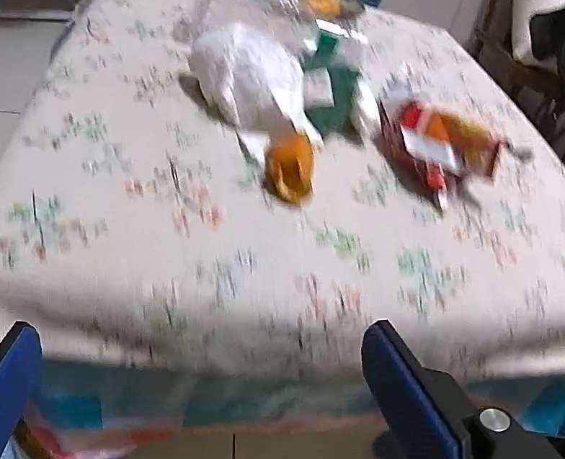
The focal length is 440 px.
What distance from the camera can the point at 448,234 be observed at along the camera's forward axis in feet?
0.886

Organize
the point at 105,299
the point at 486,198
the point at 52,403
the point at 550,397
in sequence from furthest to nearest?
the point at 550,397 > the point at 486,198 > the point at 52,403 > the point at 105,299

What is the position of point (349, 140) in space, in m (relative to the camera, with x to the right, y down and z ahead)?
(0.049, -0.064, 0.315)

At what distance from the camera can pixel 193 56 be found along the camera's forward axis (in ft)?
0.957

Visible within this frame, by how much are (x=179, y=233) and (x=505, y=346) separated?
0.677 feet

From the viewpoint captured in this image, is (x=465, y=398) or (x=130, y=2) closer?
(x=465, y=398)

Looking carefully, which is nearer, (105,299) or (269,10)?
(105,299)

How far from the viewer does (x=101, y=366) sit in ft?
0.666

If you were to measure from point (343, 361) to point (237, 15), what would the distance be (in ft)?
0.949

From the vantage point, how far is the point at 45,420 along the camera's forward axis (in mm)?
252

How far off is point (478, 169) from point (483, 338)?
10.9 centimetres

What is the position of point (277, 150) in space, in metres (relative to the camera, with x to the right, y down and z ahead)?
(-0.003, -0.045, 0.255)

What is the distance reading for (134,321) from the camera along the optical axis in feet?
0.599

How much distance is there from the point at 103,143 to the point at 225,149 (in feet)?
0.242

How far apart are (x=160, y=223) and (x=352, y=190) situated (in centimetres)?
12.3

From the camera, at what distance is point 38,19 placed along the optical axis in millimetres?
1213

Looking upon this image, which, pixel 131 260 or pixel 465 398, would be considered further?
pixel 131 260

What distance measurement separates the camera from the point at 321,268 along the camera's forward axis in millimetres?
219

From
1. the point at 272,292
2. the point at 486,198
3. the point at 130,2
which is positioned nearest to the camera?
the point at 272,292

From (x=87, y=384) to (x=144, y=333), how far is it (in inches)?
2.81

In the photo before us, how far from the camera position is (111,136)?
245 mm

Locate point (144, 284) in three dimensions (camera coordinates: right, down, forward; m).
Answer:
(-0.059, 0.024, 0.183)

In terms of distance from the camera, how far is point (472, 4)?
52.62 inches
